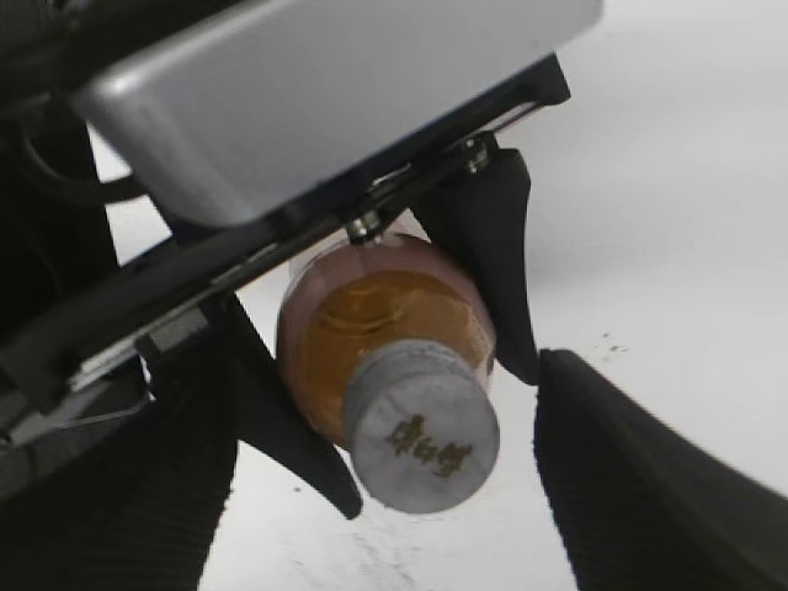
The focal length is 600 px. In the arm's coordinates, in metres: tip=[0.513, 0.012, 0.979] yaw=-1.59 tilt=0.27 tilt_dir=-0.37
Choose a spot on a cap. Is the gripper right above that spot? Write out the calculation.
Cap: pixel (424, 425)
Going straight down, the gripper lands at: (391, 399)
Offset right in the image: about 0.004 m
Offset up in the image: about 0.000 m
Image right, in the arm's axes = (cos(yaw), sin(yaw)) = (cos(-1.59), sin(-1.59)) = (-0.019, -1.000)
Image up, in the arm's axes = (-sin(yaw), cos(yaw)) = (1.000, -0.019)
Move = offset right * image right + offset up * image up = 0.004 * (-0.019, -1.000) + 0.000 * (1.000, -0.019) = (0.000, -0.004) m
Goal = tip + move = (0.513, 0.012) + (0.000, -0.004) = (0.513, 0.008) m
Length of the move = sqrt(0.000^2 + (-0.004)^2) = 0.004 m
Lined up (within 0.02 m)? 0.004 < 0.02, so yes
